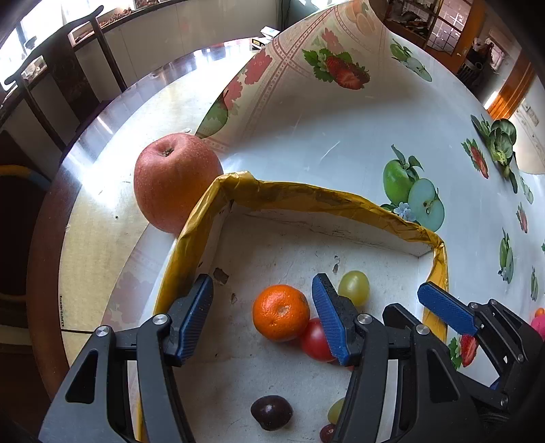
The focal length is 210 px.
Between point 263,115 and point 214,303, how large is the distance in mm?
174

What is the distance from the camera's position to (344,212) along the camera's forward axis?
137 millimetres

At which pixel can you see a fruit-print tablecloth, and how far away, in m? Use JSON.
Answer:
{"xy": [341, 136], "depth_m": 0.186}

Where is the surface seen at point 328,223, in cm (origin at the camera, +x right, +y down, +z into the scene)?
(4.8, 0.0, 14.7)

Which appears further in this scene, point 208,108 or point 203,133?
point 208,108

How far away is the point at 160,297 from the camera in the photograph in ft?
0.30

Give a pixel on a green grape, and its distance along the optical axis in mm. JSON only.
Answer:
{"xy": [354, 288], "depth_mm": 127}

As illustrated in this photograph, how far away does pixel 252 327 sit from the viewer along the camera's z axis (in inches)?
5.16

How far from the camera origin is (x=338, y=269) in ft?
0.49

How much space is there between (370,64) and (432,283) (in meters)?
0.28

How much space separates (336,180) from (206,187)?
11.5cm

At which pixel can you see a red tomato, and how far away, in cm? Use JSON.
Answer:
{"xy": [315, 339], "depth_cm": 11.1}

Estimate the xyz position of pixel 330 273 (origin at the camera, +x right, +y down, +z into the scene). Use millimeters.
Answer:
(51, 37, 148)

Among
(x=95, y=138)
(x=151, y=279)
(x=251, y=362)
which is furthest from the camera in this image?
(x=95, y=138)

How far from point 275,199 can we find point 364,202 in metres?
0.06

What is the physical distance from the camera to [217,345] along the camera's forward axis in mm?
124

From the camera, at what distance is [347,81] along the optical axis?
194 mm

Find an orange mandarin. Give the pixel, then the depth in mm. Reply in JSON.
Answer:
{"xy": [281, 312], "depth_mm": 111}

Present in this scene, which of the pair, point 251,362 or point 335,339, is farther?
point 251,362

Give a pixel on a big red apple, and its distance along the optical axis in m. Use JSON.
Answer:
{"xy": [175, 181], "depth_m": 0.116}

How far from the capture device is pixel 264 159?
184mm

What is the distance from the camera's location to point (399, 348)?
5.7 cm

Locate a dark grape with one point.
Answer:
(271, 411)
